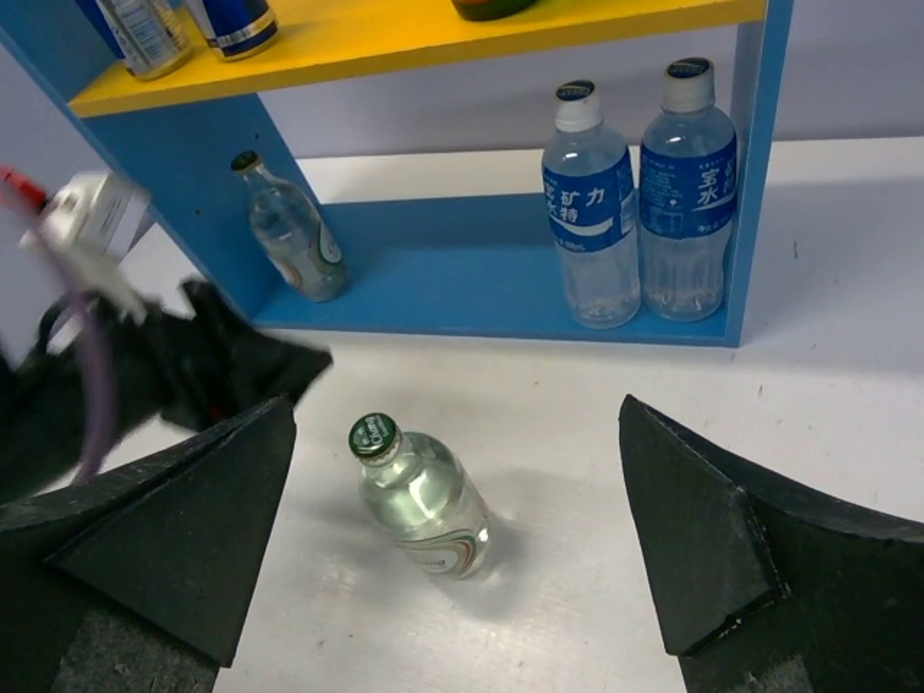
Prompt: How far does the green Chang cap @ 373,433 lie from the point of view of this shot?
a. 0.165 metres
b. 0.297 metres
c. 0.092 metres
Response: b.

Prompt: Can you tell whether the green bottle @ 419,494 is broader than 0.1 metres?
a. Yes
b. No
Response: b.

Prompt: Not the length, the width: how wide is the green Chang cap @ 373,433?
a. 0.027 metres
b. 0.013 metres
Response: a.

